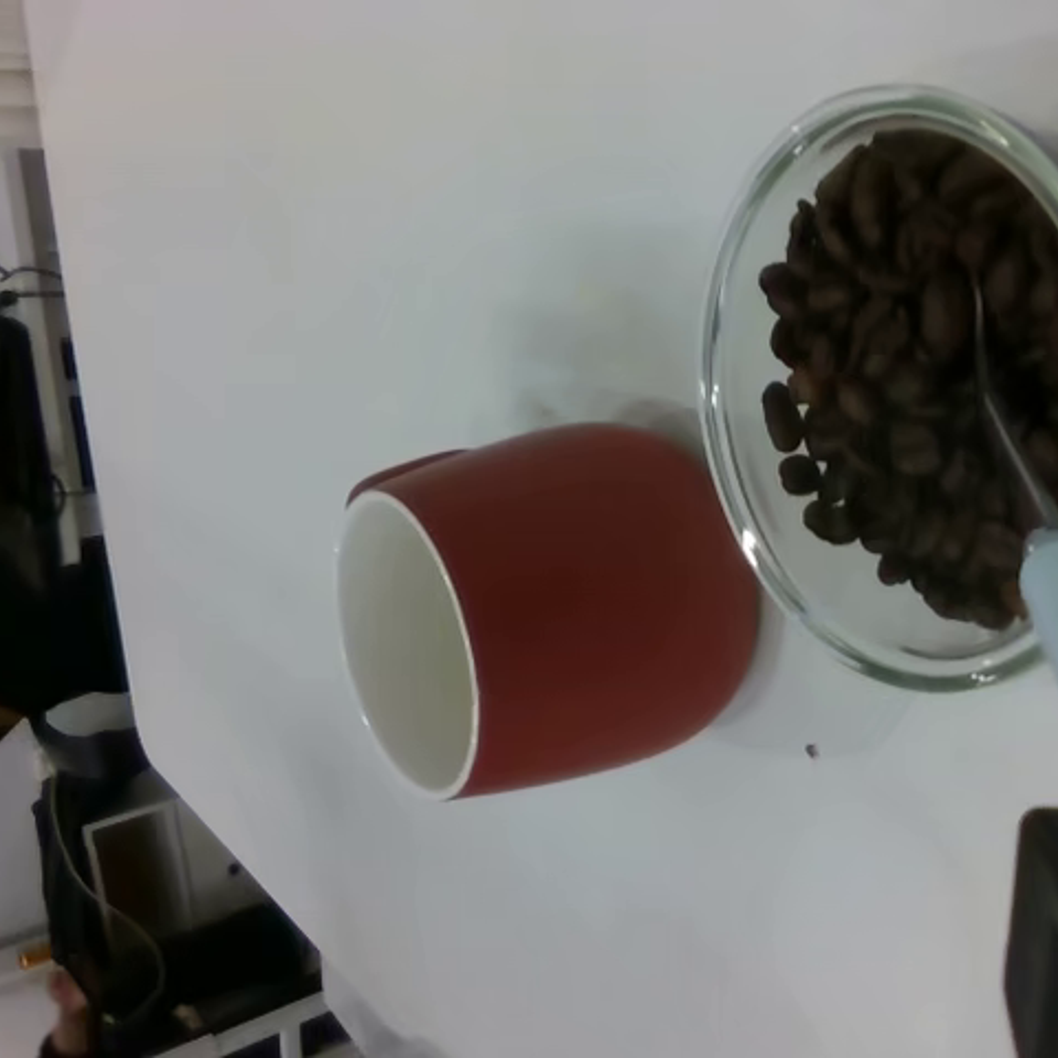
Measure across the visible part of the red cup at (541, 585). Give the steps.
Real size ≈ 8.7 cm
Edges: (508, 441), (585, 772)
Apparent size = √((585 − 508)² + (772 − 441)²) = 340 px
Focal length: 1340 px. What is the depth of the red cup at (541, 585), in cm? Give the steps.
Distance = focal length × real size / apparent size = 1340 × 8.7 / 340 = 34.3 cm
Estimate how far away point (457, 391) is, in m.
0.468
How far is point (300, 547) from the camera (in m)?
0.618
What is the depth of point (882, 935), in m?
0.347
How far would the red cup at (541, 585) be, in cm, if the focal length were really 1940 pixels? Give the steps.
Distance = focal length × real size / apparent size = 1940 × 8.7 / 340 = 49.6 cm
